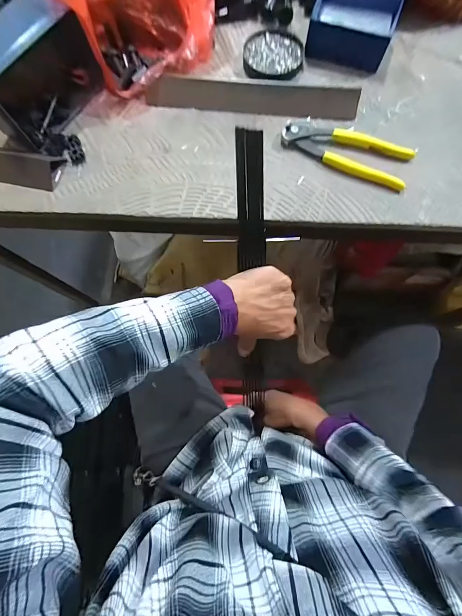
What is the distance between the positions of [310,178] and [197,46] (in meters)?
0.26

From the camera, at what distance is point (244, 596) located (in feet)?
0.60

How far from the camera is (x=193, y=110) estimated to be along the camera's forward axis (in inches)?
16.78

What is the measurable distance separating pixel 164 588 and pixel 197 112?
50.4 cm

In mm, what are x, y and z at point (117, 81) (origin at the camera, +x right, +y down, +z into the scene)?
(-155, -307, 410)

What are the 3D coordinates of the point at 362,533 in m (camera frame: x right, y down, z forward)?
(0.103, 0.176, 0.236)

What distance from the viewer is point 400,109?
41.6 centimetres

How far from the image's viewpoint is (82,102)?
1.398 feet

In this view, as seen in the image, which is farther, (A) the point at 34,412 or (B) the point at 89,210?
(B) the point at 89,210

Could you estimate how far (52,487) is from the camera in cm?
18.4

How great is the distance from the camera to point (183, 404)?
0.48 meters

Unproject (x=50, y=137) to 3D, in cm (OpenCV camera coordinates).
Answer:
(-23.8, -22.4, 39.9)

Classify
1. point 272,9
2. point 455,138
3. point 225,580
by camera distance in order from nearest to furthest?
point 225,580 → point 455,138 → point 272,9

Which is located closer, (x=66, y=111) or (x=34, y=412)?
(x=34, y=412)

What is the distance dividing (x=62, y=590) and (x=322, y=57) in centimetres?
63.0

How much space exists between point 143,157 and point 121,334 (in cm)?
28.3

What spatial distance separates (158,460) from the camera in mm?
462

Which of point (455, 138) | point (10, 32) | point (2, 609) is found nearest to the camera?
point (2, 609)

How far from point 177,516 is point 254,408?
254 millimetres

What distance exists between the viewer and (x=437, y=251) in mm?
979

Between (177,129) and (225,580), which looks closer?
(225,580)

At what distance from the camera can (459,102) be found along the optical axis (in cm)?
41.9

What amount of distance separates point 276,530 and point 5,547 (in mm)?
194
